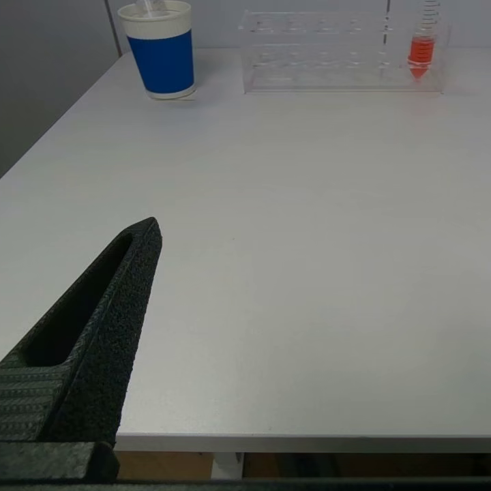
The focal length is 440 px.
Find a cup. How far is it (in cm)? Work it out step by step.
Pixel: (162, 51)
Opposite edges: (130, 50), (192, 47)
Span in pixels = sqrt((192 - 130)^2 + (50 - 47)^2) = 62 px
Actual span ≈ 6.8 cm
Distance = focal length * actual span / span in pixels = 440 * 6.8 / 62 = 48.3 cm
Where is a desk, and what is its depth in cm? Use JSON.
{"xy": [307, 224], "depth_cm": 33.4}
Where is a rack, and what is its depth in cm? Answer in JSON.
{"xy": [341, 51], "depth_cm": 51.4}
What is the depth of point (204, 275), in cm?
29.2
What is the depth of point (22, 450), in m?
0.060
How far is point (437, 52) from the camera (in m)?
0.525
